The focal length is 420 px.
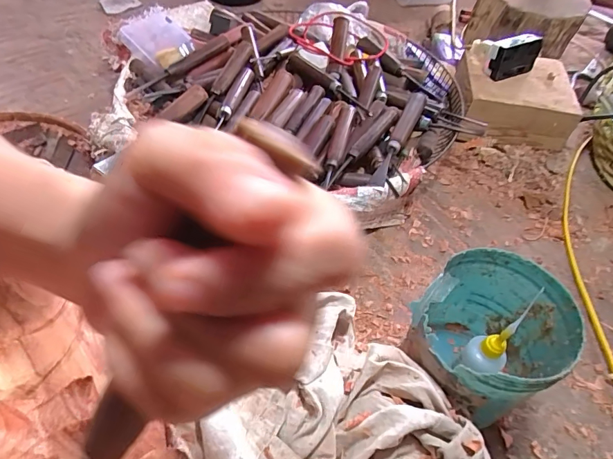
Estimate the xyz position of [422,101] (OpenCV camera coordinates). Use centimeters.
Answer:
(15.5, -17.1, 56.7)

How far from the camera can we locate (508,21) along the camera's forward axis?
0.776 m

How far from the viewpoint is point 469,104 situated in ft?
2.006

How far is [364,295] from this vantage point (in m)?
0.458

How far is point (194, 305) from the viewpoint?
0.302 feet

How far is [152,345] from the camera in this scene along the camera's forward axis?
10.2 centimetres

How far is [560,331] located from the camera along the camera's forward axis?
0.333m

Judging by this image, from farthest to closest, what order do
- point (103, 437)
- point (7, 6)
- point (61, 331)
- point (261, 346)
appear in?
point (7, 6) → point (61, 331) → point (103, 437) → point (261, 346)

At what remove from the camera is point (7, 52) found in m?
0.782

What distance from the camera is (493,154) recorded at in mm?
617

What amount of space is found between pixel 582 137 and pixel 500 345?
0.511 meters

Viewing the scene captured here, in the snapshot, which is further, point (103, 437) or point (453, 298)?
point (453, 298)

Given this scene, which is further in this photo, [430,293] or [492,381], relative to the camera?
[430,293]

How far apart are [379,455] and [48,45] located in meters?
0.886

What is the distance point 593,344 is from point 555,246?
0.130 meters

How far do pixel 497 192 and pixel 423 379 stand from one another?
365 millimetres

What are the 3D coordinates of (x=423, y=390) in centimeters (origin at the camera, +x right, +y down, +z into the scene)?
(8.3, 11.4, 29.9)

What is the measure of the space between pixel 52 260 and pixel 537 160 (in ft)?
2.122

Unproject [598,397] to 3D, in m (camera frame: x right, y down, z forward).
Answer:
(0.278, 0.160, 0.403)

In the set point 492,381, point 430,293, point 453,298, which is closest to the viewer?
point 492,381

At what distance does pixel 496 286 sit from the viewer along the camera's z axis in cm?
37.8

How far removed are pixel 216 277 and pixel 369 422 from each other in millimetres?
233

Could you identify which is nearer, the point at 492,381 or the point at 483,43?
the point at 492,381
